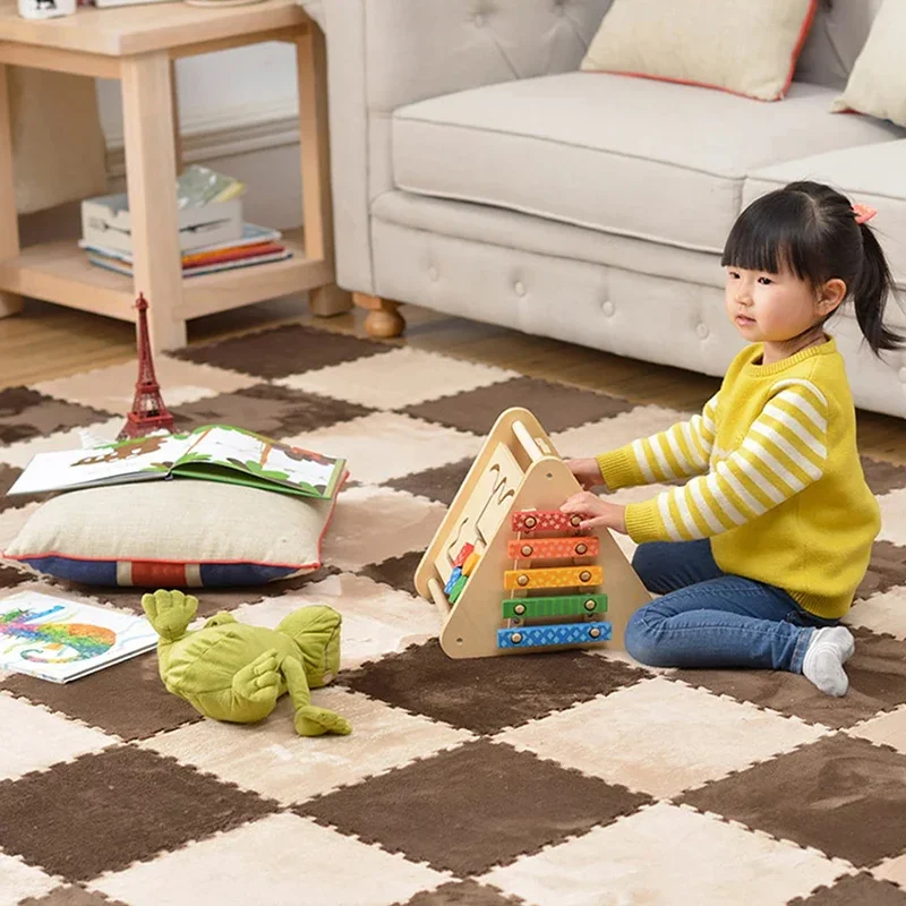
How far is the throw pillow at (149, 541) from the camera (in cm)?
373.8
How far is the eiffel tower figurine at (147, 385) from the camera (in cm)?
443.8
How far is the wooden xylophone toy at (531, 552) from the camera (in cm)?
341.1
